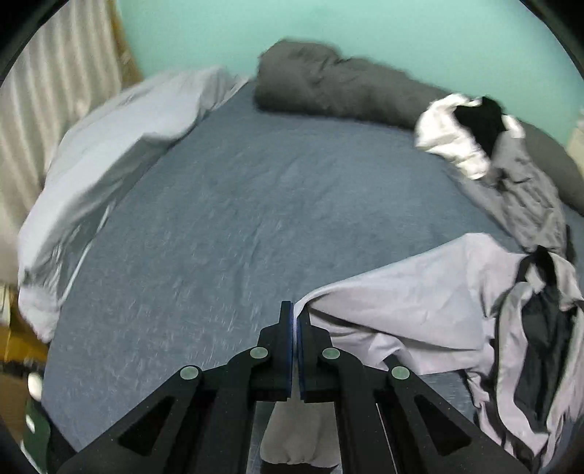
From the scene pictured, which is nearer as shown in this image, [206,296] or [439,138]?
[206,296]

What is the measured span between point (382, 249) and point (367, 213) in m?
0.086

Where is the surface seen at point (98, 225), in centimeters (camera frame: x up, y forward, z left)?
(5.4, 39.7, 46.8)

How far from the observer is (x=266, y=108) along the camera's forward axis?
2.280 feet

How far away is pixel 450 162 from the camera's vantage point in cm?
51.2

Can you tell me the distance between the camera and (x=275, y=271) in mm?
364

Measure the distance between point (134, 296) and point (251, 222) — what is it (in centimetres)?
26.5

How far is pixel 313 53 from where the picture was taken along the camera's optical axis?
0.565 meters

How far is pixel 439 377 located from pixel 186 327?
38.6 cm

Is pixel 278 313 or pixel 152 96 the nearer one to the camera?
pixel 278 313

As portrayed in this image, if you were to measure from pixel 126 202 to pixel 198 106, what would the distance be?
433 millimetres

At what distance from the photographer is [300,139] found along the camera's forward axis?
58.0cm

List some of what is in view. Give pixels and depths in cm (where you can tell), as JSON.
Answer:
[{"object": "dark grey rolled duvet", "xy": [328, 84], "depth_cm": 56.6}, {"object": "pale lilac garment", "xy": [408, 313]}, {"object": "turquoise wall", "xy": [328, 22]}]

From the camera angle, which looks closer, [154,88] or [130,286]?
[130,286]

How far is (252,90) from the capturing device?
0.854 meters

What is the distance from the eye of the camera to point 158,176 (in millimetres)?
523

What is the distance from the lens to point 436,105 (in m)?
0.507

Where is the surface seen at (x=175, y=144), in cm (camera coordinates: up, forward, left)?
(32.8, 59.8, 37.2)
